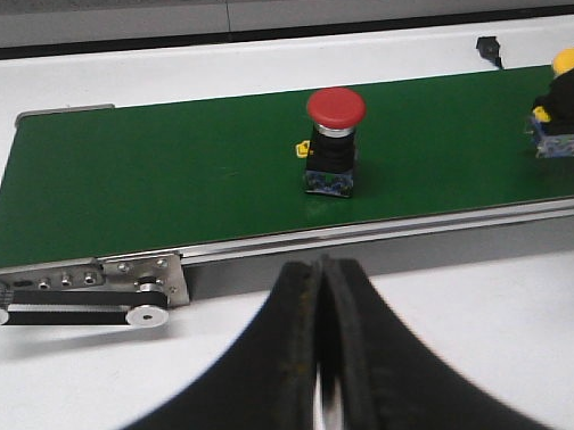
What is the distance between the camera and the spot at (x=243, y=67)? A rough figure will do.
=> 61 cm, roughly.
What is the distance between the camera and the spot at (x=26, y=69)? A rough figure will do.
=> 61 cm, roughly.
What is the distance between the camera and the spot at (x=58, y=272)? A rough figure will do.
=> 37 cm, roughly.
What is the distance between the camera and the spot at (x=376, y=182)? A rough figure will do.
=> 41 cm, roughly.
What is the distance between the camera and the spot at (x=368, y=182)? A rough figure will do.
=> 41 cm, roughly.
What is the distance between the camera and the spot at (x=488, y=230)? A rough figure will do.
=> 46 cm, roughly.
